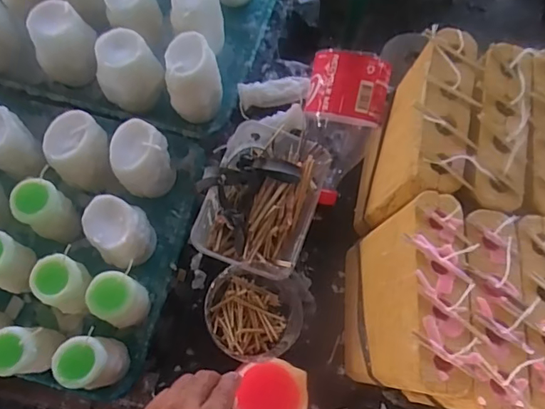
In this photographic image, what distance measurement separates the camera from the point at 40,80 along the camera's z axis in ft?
2.320

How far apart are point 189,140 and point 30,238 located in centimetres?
25.1

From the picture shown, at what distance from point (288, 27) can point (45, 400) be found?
103.4 centimetres

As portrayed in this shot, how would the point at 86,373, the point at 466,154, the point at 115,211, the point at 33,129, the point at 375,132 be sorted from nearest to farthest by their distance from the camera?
the point at 466,154
the point at 86,373
the point at 115,211
the point at 375,132
the point at 33,129

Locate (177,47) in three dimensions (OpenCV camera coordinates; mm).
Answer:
(-117, -193, 603)

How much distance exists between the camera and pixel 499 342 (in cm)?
40.3

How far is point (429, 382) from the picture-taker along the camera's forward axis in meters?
0.387

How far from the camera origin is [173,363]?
0.569 meters

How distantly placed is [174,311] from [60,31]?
381 mm

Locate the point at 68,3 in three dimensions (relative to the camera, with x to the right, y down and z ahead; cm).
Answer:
(-26.1, -25.7, 61.8)

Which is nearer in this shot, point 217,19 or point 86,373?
point 86,373

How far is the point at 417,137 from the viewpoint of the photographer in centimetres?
45.3

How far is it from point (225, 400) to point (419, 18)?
154.8 cm

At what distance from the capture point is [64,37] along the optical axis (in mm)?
611

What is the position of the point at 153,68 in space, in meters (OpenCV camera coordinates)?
(-0.154, -0.175, 0.630)

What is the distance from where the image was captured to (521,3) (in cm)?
167.3

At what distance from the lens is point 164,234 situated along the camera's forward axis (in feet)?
2.141

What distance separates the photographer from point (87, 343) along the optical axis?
0.499 meters

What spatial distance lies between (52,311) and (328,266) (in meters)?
0.357

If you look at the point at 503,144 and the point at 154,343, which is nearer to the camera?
the point at 503,144

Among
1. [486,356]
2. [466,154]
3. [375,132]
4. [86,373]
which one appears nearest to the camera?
[486,356]

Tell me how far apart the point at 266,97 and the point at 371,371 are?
0.360 meters

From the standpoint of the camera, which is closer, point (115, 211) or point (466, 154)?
point (466, 154)
